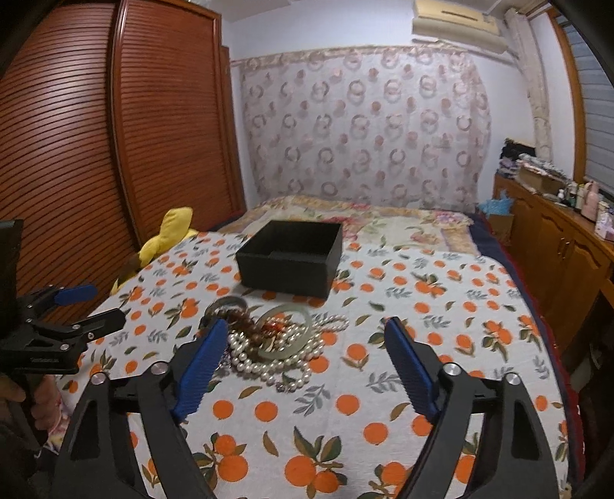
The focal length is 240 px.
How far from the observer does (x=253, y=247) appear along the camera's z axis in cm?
35.7

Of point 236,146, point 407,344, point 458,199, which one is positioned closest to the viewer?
point 407,344

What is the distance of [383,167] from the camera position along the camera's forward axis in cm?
191.0

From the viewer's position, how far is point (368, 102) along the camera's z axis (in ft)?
5.427

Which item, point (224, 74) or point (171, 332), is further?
point (224, 74)

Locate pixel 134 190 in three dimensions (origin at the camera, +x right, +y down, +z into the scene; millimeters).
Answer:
(-672, -269, 723)

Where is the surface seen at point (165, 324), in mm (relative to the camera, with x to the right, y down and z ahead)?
(-192, 90, 275)

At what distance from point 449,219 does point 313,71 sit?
168.9 cm

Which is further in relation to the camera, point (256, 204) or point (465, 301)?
point (256, 204)

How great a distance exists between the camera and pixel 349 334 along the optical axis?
0.250m

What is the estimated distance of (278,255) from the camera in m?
0.413

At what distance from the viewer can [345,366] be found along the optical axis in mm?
214

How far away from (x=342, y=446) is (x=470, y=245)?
3.626ft

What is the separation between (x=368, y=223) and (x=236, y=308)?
1049 millimetres

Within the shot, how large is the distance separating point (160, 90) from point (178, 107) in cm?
14.7

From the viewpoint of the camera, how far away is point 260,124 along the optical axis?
2012mm

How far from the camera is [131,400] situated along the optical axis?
0.053 meters

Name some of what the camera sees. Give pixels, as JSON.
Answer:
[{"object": "pale bangle", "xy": [286, 333]}]
